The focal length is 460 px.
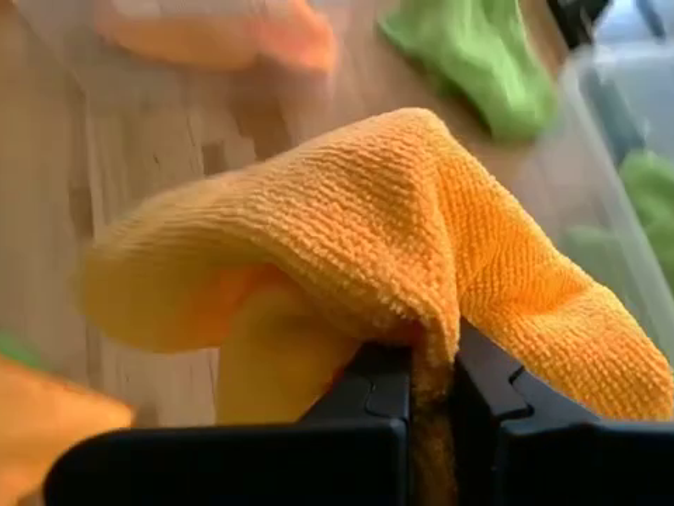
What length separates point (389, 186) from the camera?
0.098 metres

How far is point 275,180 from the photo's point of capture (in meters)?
0.105

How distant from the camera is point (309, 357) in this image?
101mm

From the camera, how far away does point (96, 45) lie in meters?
0.350

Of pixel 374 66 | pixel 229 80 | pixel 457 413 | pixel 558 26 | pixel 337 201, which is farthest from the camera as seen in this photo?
pixel 558 26

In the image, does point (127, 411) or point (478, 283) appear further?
point (127, 411)

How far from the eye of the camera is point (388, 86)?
452mm

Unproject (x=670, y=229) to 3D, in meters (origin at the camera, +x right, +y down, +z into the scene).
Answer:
(0.229, -0.016, 0.289)

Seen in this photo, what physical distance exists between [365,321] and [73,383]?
0.325 metres

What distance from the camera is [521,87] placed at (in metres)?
0.432

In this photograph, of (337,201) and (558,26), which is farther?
(558,26)

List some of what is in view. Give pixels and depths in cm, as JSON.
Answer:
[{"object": "orange towel", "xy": [423, 331], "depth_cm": 8.4}]

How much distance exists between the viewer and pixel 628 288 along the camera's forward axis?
27.2 centimetres

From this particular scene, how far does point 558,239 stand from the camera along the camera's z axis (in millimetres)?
348

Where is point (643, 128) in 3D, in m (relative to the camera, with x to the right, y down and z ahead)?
(0.263, -0.107, 0.363)

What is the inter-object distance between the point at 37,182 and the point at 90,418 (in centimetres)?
19.8

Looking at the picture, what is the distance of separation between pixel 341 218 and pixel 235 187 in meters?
0.030

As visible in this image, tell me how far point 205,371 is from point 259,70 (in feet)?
0.806
